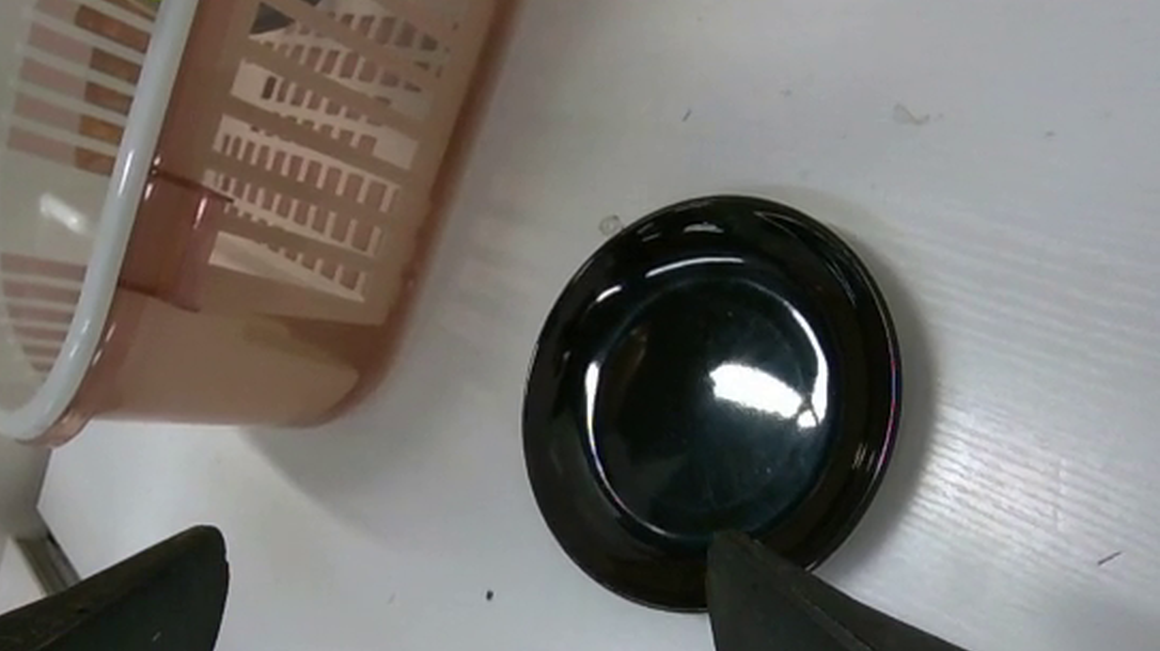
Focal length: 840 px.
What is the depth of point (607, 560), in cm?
31.5
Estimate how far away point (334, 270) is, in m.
0.385
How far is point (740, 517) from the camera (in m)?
0.289
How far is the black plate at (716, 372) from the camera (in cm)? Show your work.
Physical size ≈ 14.7 cm
Edge pixels: (527, 472), (892, 326)
Apparent size = sqrt((892 - 527)^2 + (472 - 326)^2) = 393 px
Depth = focal length * physical size / apparent size = 840 * 14.7 / 393 = 31.4 cm
